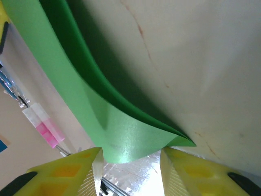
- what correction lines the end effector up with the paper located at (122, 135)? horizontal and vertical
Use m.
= 0.006 left, 0.005 up
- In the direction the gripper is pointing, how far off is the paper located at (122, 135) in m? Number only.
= 0.012
